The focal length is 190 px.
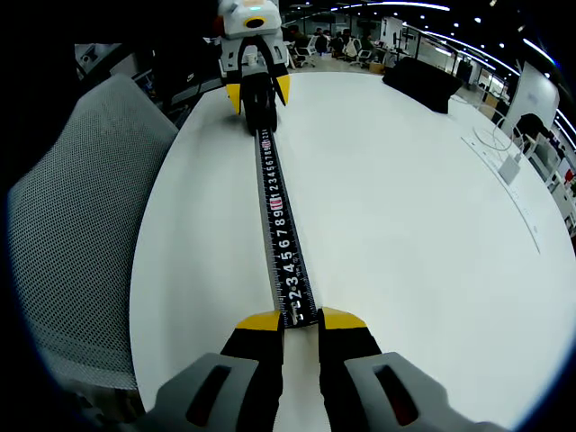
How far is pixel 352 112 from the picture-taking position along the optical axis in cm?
29.0

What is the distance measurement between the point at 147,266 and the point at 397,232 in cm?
24.6

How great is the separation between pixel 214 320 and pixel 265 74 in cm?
29.4

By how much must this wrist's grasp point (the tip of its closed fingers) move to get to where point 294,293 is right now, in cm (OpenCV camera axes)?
(-0.5, -1.1, 0.1)

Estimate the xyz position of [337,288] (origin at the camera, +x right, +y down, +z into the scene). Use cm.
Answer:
(3.1, 5.0, 13.3)

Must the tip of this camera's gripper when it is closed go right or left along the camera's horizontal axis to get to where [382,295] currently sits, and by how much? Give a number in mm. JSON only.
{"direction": "right", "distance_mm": 62}

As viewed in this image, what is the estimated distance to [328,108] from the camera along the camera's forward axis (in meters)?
0.302

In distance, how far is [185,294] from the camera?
13.3 centimetres

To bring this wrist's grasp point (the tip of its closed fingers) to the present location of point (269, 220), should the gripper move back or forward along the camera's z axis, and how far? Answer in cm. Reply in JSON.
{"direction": "forward", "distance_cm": 3.2}

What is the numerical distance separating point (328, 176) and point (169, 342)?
22.2 centimetres

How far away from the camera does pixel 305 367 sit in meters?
0.101

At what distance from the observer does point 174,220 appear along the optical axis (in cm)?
17.7

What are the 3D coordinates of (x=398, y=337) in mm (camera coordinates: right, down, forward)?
(76, 87, 107)

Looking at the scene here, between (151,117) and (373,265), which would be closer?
(373,265)

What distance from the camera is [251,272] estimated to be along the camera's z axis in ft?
0.472

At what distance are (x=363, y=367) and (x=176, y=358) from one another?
0.144 m

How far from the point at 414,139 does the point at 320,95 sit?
0.218m

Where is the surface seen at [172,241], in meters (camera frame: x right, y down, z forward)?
(-0.124, 0.021, 0.162)

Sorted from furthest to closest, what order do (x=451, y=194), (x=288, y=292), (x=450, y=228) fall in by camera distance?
1. (x=451, y=194)
2. (x=450, y=228)
3. (x=288, y=292)

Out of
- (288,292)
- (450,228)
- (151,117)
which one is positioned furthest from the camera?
(151,117)

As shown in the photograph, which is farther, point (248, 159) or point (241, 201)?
point (248, 159)

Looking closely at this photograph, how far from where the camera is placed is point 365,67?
3.245m

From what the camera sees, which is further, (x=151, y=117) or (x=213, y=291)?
(x=151, y=117)

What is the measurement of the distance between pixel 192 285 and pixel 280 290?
0.254ft

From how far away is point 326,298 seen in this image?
130mm

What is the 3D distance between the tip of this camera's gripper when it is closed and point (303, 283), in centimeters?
1.8

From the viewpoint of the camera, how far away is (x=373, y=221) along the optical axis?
0.164 meters
